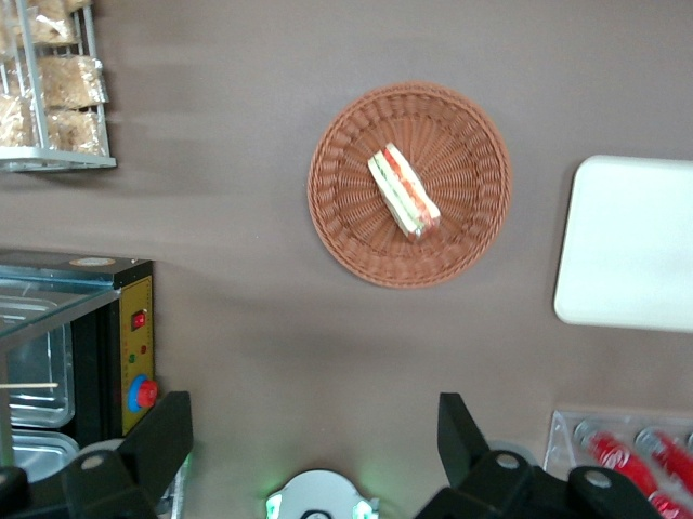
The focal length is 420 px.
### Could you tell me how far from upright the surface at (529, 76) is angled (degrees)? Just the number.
90

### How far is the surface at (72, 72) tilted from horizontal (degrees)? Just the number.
9

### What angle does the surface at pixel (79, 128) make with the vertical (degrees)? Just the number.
73

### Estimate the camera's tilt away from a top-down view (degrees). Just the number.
10

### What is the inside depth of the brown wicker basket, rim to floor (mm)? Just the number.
42

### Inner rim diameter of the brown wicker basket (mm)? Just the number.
276

